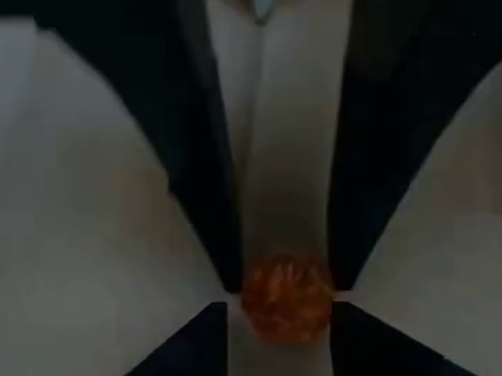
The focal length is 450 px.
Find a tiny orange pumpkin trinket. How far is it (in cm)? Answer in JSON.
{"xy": [289, 290], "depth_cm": 10.3}
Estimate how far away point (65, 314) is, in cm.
11.8
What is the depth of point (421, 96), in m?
0.074
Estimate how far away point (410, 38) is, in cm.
6.6
